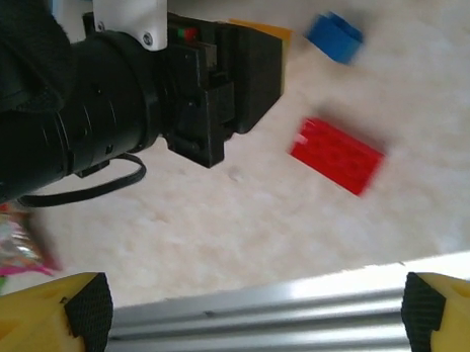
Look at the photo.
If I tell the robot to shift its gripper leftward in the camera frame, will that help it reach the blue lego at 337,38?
no
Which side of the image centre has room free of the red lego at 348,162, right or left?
left
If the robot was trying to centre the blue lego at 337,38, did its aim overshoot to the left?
yes
